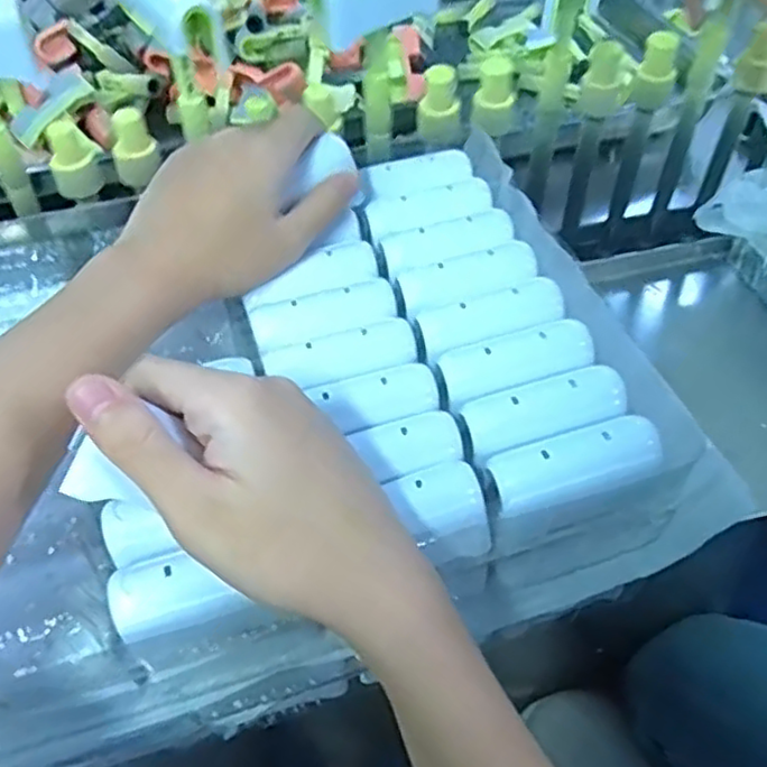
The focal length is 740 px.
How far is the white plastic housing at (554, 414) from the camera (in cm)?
33.7
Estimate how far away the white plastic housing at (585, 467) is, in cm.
32.2
